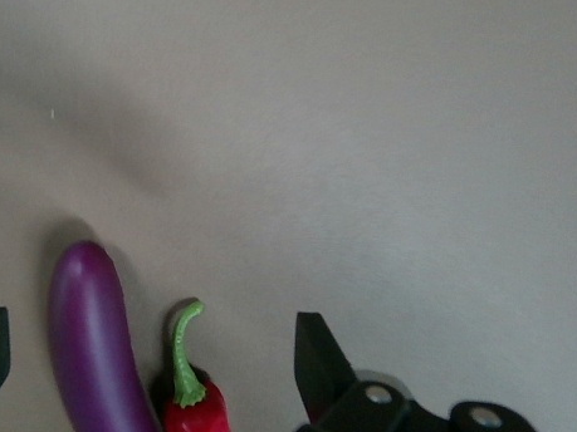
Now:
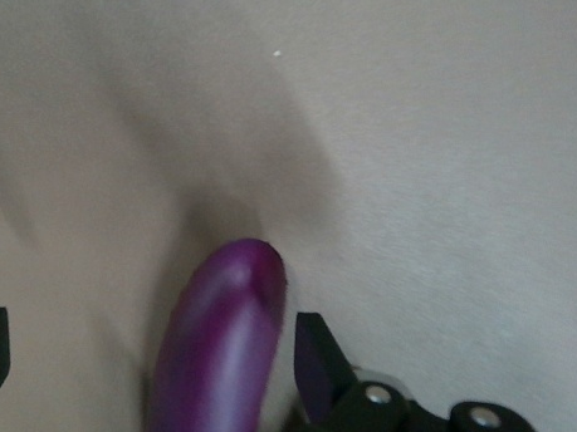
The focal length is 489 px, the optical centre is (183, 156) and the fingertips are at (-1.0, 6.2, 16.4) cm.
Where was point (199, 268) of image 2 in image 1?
[54, 272]
